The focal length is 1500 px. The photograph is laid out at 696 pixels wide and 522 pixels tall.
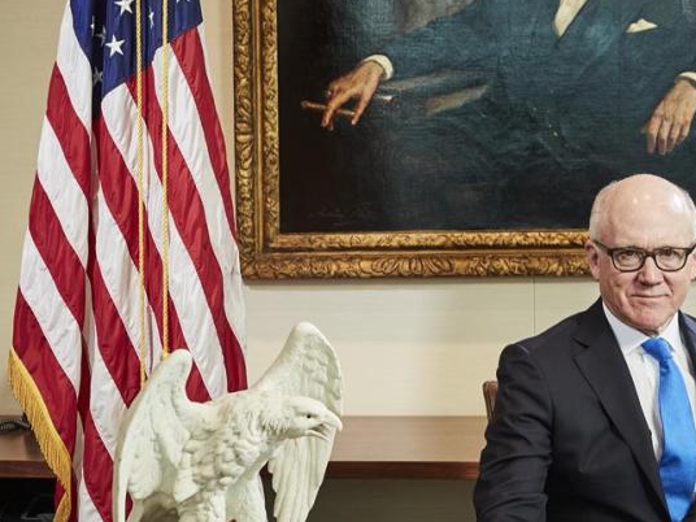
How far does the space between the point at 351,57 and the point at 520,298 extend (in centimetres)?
80

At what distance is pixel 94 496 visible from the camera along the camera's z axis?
339 centimetres

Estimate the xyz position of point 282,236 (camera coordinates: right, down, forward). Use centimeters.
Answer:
(-18, -7, 409)

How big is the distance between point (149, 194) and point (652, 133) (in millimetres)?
1385

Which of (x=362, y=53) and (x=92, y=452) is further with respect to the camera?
(x=362, y=53)

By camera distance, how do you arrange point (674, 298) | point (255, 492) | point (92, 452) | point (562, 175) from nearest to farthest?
point (255, 492) < point (674, 298) < point (92, 452) < point (562, 175)

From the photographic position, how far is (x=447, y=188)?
405 centimetres

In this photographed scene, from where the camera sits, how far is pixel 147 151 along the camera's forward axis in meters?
3.47

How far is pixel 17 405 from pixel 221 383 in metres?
0.92

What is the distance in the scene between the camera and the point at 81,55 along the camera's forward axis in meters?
3.47

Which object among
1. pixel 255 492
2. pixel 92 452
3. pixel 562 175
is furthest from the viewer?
pixel 562 175

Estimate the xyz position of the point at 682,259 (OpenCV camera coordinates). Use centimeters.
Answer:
(60, 0, 267)

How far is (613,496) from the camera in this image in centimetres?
263

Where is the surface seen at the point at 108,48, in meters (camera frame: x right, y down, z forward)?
(-0.55, -0.49, 3.47)

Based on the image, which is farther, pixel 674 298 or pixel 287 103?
pixel 287 103

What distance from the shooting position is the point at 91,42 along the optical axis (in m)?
3.50

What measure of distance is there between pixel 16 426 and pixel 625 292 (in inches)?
73.7

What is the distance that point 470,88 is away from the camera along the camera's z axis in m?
4.03

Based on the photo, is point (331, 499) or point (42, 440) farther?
point (331, 499)

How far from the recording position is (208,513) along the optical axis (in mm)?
1990

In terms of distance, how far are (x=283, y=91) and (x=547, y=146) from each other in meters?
0.73

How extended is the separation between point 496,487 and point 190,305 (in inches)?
45.3

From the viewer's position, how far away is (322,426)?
6.80 ft
